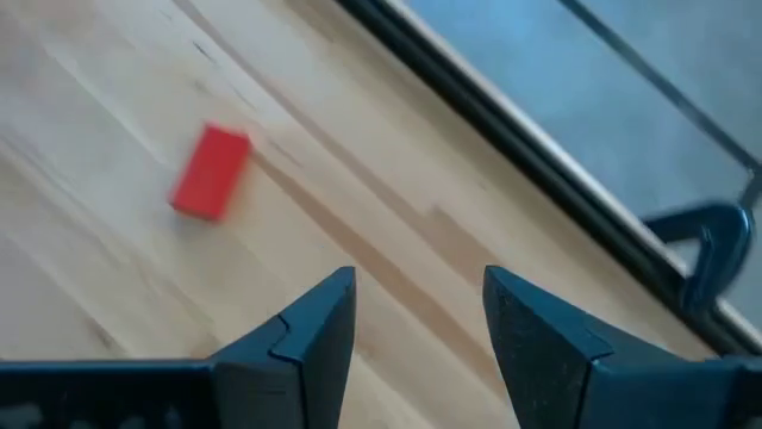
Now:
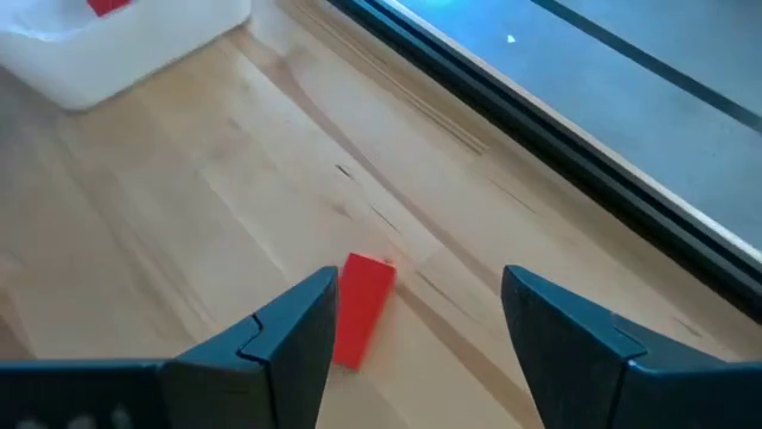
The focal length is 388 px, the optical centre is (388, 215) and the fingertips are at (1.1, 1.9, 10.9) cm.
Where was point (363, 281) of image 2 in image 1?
[219, 148]
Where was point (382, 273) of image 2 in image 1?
[237, 141]
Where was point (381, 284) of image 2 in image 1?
[238, 153]
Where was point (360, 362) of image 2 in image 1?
[218, 217]
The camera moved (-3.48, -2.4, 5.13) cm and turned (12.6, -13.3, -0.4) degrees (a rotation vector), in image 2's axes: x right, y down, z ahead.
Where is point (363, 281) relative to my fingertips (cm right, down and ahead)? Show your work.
Same point in image 1: (219, 148)
Lens distortion: small
Corrected for the turn = (219, 148) rotated by (-12.6, 13.3, 0.4) degrees = (320, 235)
Disparity in y = 235 - 281 = -46 px
Pixels from centre = 235 - 215 = 20 px
Depth = (focal length * move down - pixels from centre * move ahead) / disparity = (388 * (-2.4) - 20 * 5.13) / (-46) = (-931.2 - 102.6) / (-46) = -1033.8 / (-46) = 22.5 cm
Right of the camera = (x - centre x) * depth / focal length = (363 - 388) * 22.5 / 388 = -1.4 cm
Down from the camera = (y - centre y) * depth / focal length = (281 - 215) * 22.5 / 388 = 3.8 cm
From the fingertips = (right, down, depth) - fingertips = (-1.4, 3.8, 22.5) - (1.1, 1.9, 10.9) = (-2.5, 1.9, 11.6) cm
Between the fingers? no
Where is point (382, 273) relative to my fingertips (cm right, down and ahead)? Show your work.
Same point in image 1: (237, 141)
Lens distortion: small
Corrected for the turn = (237, 141) rotated by (-12.6, 13.3, 0.4) degrees = (336, 229)
Disparity in x = 336 - 382 = -46 px
Pixels from centre = 336 - 388 = -52 px
Depth = (focal length * move right - pixels from centre * move ahead) / disparity = (388 * (-3.48) - (-52) * 5.13) / (-46) = (-1350.24 - (-266.76)) / (-46) = -1083.48 / (-46) = 23.6 cm
Right of the camera = (x - centre x) * depth / focal length = (382 - 388) * 23.6 / 388 = -0.4 cm
Down from the camera = (y - centre y) * depth / focal length = (273 - 215) * 23.6 / 388 = 3.5 cm
From the fingertips = (right, down, depth) - fingertips = (-0.4, 3.5, 23.6) - (1.1, 1.9, 10.9) = (-1.5, 1.6, 12.7) cm
Between the fingers? no
